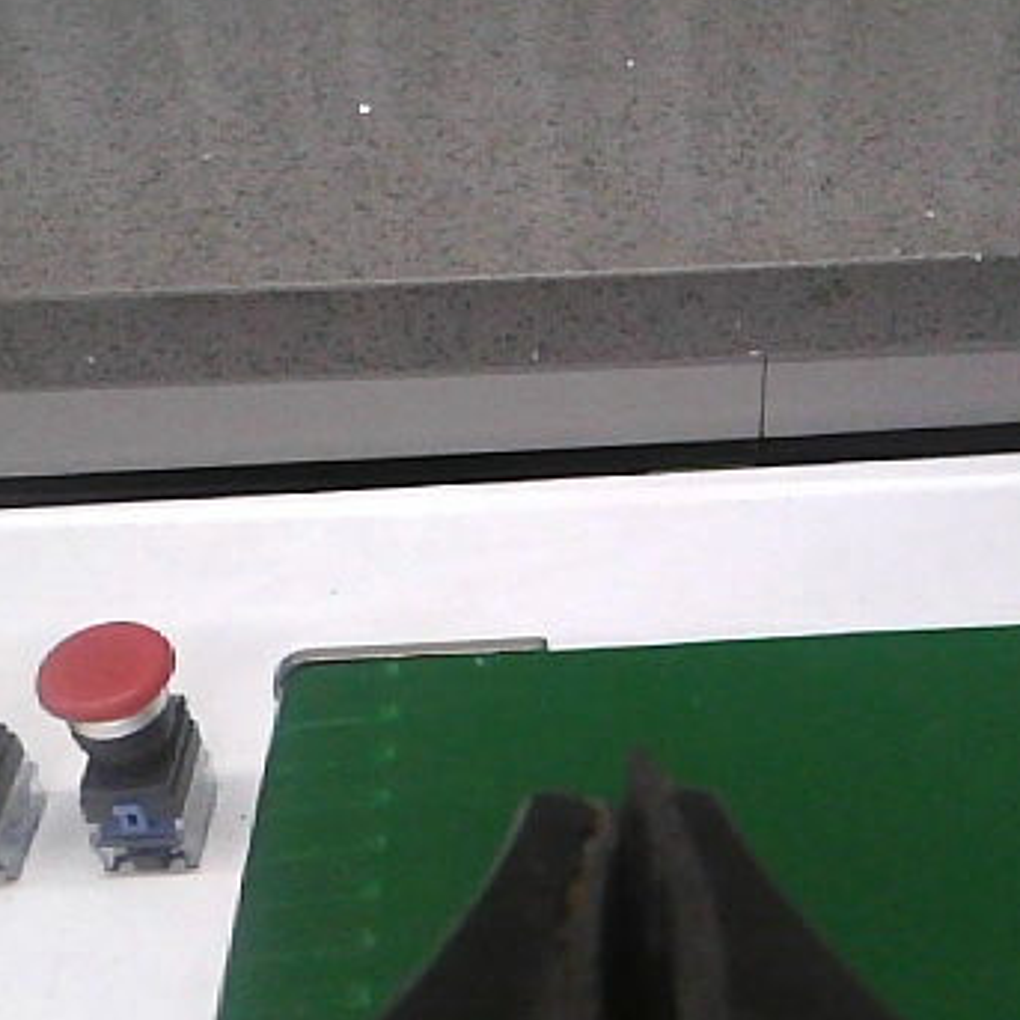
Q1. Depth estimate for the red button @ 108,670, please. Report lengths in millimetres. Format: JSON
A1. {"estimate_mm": 418}

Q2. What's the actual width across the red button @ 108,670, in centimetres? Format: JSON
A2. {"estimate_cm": 3.7}

